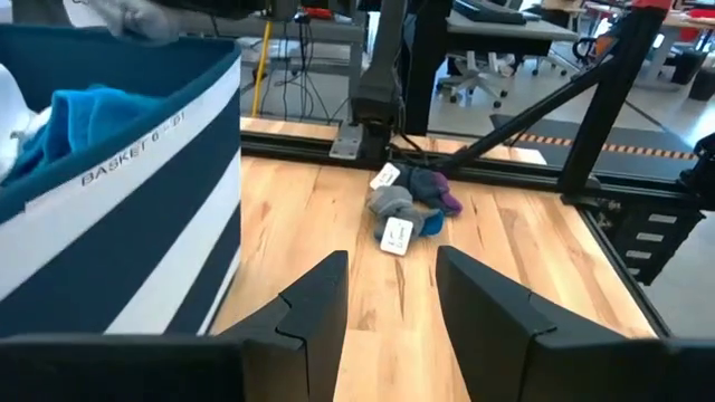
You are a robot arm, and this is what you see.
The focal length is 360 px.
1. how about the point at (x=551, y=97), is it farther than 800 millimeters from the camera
No
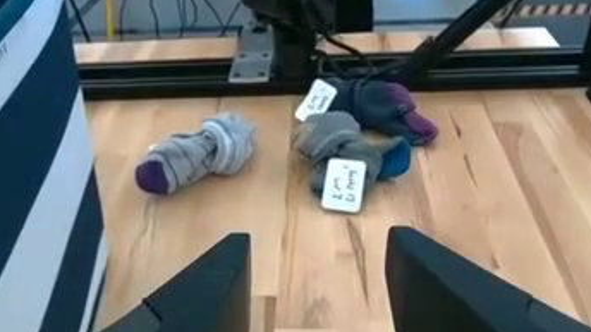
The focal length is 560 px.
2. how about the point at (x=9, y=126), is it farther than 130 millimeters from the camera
Yes
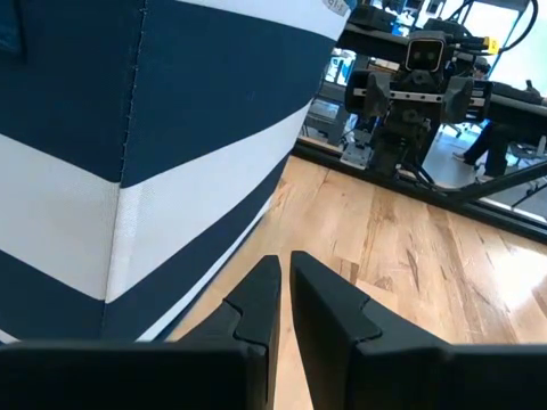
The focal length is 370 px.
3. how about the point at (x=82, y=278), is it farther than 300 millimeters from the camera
No
